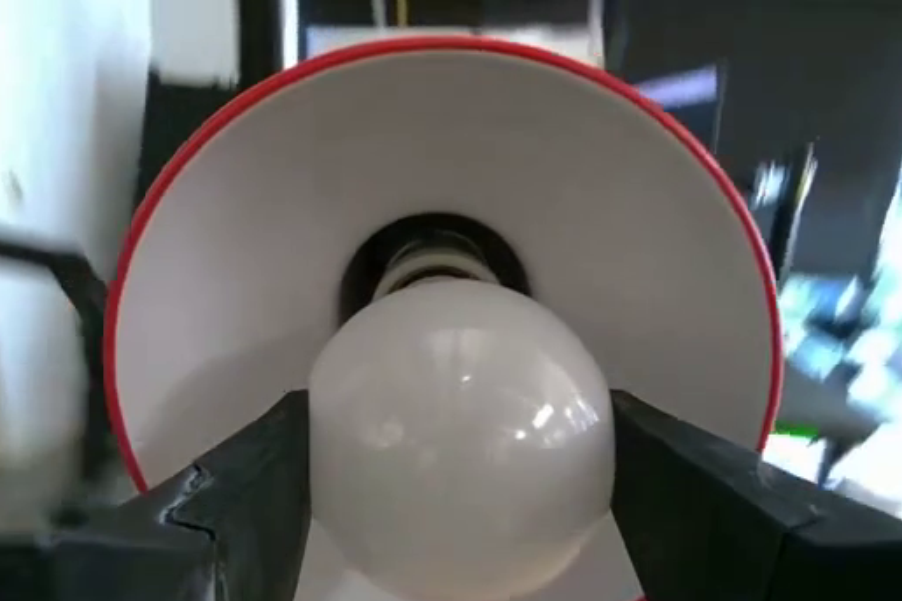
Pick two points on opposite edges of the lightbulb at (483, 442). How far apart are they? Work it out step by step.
True size ≈ 4.9 cm
Endpoints: (311, 446), (614, 439)
Apparent size = √((614 - 311)² + (446 - 439)²) = 303 px
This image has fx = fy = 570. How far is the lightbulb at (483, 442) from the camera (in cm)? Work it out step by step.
Depth = focal length · true size / apparent size = 570 · 4.9 / 303 = 9.2 cm
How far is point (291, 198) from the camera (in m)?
0.126
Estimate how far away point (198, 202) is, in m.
0.114
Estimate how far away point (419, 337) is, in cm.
9.1
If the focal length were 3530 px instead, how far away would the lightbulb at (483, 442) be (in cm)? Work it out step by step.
Depth = focal length · true size / apparent size = 3530 · 4.9 / 303 = 57.1 cm
